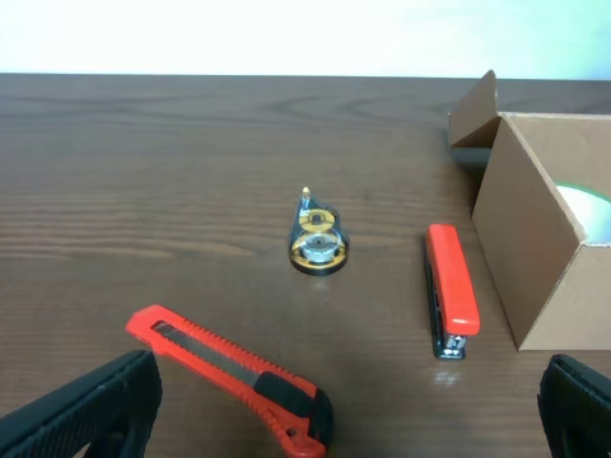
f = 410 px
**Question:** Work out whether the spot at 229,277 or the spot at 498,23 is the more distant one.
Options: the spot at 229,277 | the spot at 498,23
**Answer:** the spot at 498,23

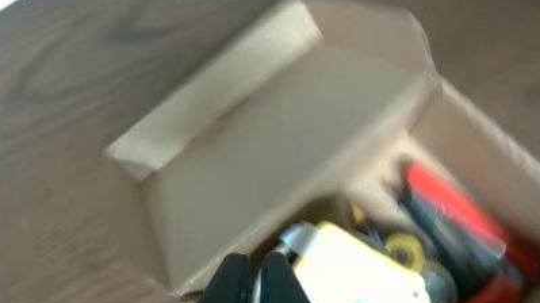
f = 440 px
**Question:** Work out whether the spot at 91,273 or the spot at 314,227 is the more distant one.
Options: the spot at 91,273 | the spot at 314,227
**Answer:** the spot at 91,273

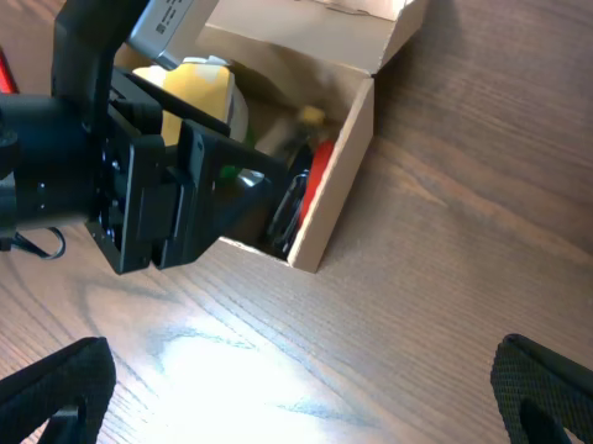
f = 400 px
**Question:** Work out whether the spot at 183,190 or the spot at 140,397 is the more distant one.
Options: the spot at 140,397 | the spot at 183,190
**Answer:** the spot at 140,397

